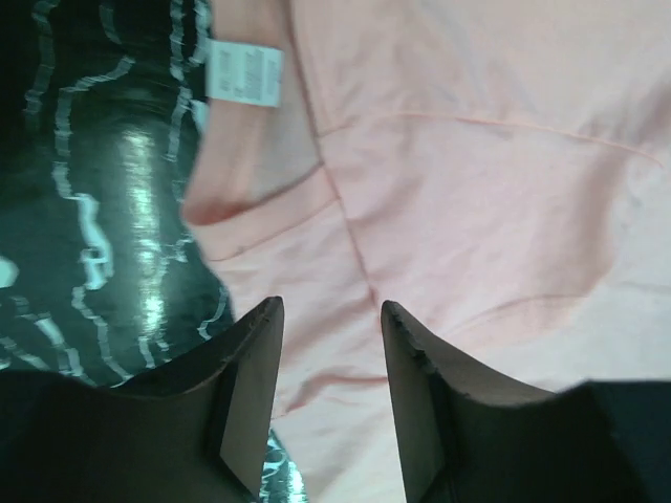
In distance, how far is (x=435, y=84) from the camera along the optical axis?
215 mm

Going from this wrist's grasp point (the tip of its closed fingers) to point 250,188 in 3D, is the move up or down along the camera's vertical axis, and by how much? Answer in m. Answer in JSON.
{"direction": "up", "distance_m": 0.054}

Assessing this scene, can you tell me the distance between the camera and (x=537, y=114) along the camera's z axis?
23.2cm

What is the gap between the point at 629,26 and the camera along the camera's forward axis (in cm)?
22.4

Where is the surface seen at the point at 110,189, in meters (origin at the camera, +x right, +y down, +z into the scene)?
(-0.112, -0.033, 0.201)

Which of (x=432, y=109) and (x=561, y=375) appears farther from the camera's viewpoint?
(x=561, y=375)

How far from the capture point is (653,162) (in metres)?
0.263

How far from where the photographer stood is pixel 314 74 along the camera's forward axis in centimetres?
19.7

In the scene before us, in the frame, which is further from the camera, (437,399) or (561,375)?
(561,375)

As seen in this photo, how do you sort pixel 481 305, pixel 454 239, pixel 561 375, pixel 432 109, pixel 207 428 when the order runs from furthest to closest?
pixel 561 375
pixel 481 305
pixel 454 239
pixel 432 109
pixel 207 428

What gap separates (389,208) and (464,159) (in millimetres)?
51

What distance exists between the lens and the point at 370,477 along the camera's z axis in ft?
1.057

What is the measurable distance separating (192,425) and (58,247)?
0.192m

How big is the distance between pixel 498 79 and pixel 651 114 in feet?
0.360

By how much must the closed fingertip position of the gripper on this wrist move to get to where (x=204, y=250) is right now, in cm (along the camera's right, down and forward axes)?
(-6.9, -2.2, 7.0)

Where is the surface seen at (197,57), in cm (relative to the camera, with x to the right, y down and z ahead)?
(-6.4, -9.2, 18.7)

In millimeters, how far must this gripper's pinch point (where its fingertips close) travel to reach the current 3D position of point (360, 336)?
124

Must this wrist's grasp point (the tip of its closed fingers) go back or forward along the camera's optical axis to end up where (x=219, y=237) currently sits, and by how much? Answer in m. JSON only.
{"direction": "forward", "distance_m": 0.070}

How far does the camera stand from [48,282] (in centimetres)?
21.1

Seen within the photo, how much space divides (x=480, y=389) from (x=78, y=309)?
223 millimetres

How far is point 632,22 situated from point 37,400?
30.2 cm

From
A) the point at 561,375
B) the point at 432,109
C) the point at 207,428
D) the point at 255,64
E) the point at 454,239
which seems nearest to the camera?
the point at 207,428

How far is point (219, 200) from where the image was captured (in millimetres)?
212

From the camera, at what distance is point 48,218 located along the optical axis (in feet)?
0.655

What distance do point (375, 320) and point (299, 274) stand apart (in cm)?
6.2

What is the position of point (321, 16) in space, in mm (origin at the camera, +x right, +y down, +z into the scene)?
(-7, -112, 190)

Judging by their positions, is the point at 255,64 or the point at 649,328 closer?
the point at 255,64
